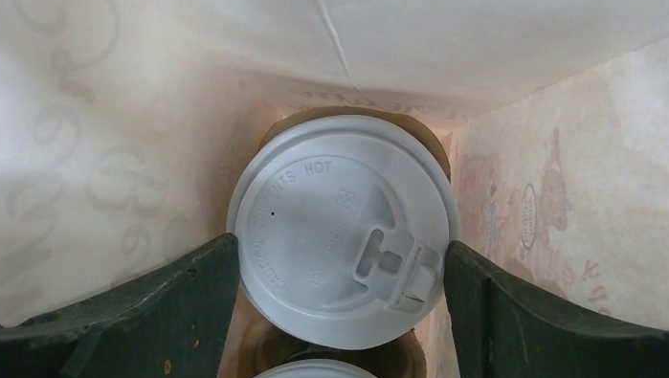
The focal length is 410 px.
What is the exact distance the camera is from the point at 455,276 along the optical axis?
4.97 inches

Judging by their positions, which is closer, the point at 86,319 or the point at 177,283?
the point at 86,319

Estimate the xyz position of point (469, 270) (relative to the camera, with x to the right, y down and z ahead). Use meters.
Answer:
(0.037, 0.022, 0.111)

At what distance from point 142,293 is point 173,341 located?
0.55 inches

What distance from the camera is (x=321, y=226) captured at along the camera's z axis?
14.6 cm

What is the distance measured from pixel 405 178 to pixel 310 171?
0.034 metres

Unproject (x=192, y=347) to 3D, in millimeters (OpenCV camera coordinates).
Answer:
(-37, 42, 109)

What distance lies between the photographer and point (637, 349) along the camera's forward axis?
0.043m

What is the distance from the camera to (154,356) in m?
0.090

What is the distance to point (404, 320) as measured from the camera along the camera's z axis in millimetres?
138

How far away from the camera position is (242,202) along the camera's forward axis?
14.7 centimetres

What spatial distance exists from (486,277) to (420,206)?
4.6 centimetres

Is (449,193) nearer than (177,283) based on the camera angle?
No

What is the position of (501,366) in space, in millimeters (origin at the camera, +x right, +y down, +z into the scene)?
(36, 39, 86)

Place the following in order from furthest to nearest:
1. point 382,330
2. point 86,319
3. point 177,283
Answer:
point 382,330 → point 177,283 → point 86,319

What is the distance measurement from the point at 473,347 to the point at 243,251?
0.268 ft

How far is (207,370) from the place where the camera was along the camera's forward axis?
0.391 ft

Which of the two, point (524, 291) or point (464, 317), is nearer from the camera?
point (524, 291)

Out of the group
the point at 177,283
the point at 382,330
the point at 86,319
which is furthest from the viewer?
the point at 382,330

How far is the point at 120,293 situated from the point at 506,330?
8.7 cm

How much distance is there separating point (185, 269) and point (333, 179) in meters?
0.059

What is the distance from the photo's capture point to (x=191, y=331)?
0.108 meters

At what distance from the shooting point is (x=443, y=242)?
13.9 centimetres
